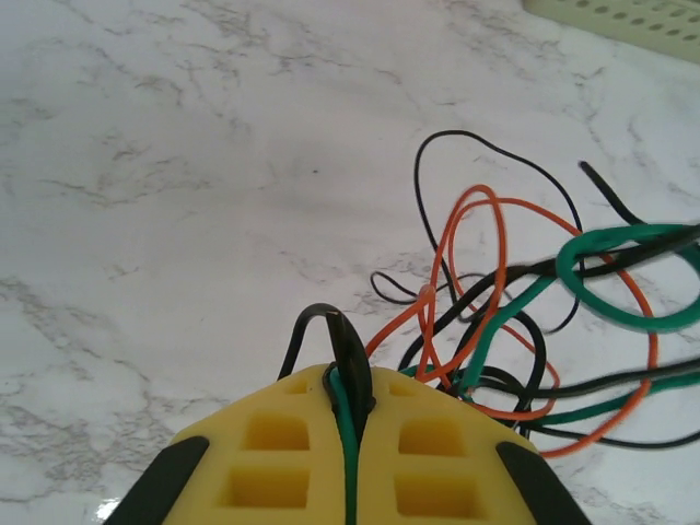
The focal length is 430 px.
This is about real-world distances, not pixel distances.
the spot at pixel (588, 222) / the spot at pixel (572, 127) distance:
67 mm.
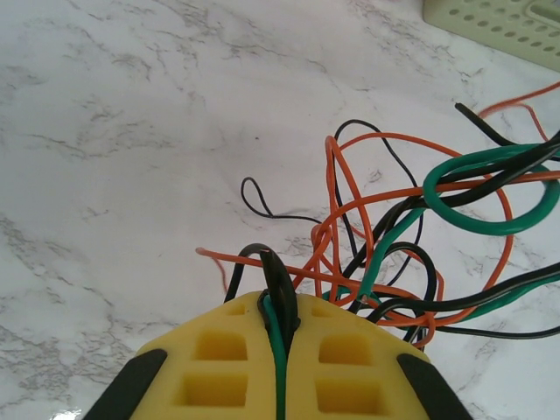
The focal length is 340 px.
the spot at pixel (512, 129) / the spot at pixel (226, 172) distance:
266 mm.
